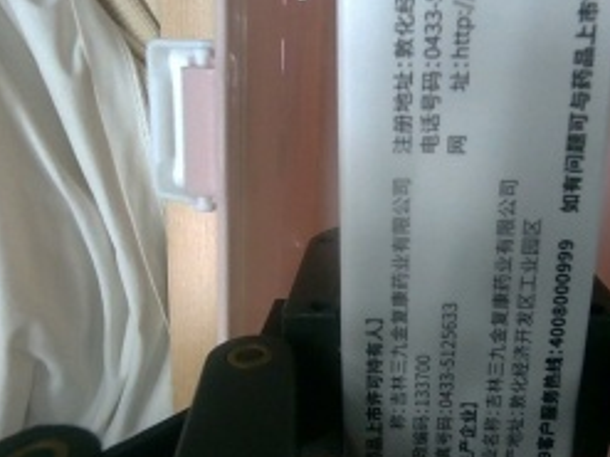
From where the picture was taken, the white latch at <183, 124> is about 135mm away.
